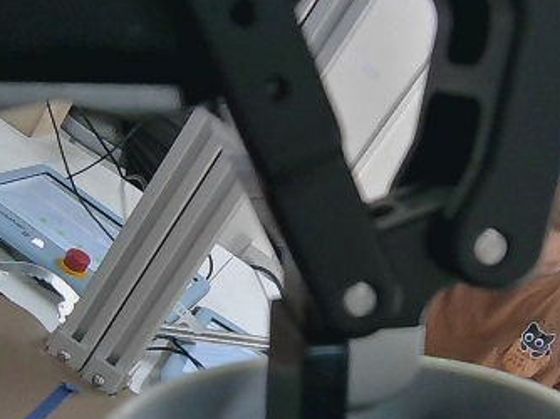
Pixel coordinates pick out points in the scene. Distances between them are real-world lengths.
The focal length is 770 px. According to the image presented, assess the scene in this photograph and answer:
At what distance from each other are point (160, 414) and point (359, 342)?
45 mm

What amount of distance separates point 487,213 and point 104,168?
48.43 inches

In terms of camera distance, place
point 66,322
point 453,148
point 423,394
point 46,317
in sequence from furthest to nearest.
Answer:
point 46,317, point 66,322, point 423,394, point 453,148

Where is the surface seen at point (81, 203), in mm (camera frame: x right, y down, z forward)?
(-273, -8, 1066)

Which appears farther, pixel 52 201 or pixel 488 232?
pixel 52 201

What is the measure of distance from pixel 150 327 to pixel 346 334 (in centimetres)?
48.8

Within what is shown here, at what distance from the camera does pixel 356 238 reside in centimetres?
10.5

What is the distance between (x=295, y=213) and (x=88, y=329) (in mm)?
514

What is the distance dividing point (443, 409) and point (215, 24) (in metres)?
0.090

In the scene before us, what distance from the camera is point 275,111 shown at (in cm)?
9.9

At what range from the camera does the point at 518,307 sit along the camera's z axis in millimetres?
1498

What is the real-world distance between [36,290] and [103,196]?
37.0 centimetres

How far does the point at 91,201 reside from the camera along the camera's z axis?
3.550ft

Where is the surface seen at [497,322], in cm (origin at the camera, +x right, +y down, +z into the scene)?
(42.3, 22.1, 150.1)

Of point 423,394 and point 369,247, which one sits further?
point 423,394

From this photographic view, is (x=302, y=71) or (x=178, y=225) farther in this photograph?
(x=178, y=225)

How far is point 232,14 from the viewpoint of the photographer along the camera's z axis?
0.315 feet

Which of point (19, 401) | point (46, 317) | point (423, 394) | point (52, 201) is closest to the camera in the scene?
point (423, 394)

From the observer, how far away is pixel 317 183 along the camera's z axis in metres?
0.102

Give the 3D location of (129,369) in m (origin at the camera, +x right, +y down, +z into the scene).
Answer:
(-0.115, 0.123, 0.589)

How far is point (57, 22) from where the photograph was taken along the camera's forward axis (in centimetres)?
10.0

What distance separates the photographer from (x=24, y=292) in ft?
2.717

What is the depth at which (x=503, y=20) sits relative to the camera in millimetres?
111
